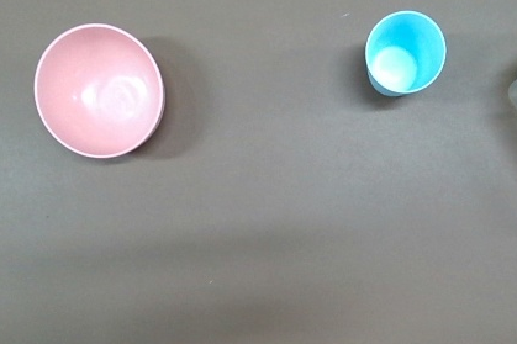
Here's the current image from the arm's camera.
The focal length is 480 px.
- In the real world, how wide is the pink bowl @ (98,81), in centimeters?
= 13.1
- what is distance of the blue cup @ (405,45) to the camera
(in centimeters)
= 51.3
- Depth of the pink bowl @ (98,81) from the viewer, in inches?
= 20.5
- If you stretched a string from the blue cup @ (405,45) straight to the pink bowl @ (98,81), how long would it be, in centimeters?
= 33.7
